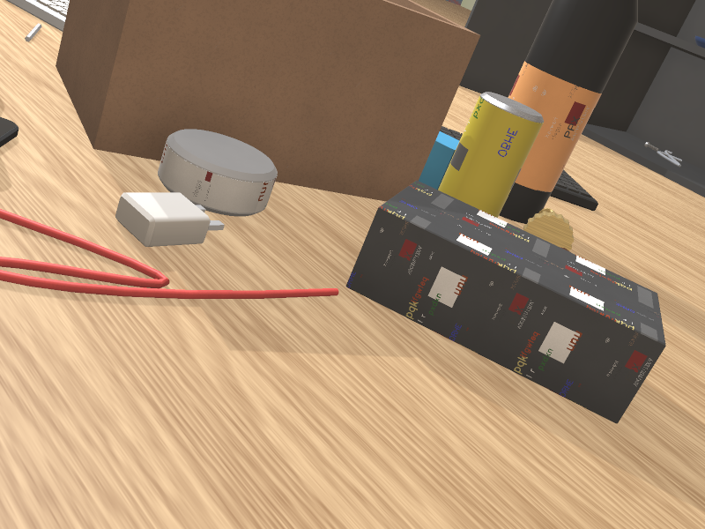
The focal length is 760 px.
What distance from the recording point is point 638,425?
0.49 m

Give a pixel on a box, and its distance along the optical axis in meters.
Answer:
[512,298], 0.481 meters

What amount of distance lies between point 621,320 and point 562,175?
0.65m

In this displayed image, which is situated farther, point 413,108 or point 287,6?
point 413,108

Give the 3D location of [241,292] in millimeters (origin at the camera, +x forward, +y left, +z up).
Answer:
(446, 65, -16)

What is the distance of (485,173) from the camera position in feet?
2.36

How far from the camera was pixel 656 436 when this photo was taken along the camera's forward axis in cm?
48.8

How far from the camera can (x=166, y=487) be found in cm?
29.4

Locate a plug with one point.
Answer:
(164, 219)

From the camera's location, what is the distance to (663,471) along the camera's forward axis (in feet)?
1.48

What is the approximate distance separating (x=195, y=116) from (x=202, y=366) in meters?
0.28

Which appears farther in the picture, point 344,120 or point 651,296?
point 344,120

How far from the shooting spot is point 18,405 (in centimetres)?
30.4

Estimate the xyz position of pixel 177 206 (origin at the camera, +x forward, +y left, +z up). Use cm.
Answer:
(48.2, 11.1, 3.7)

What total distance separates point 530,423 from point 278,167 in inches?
12.59

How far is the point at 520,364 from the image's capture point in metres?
0.49

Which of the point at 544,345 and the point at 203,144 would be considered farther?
the point at 203,144

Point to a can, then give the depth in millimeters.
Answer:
[217, 172], 531 millimeters

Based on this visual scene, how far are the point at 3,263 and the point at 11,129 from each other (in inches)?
7.10

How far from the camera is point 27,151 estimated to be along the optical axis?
1.720ft
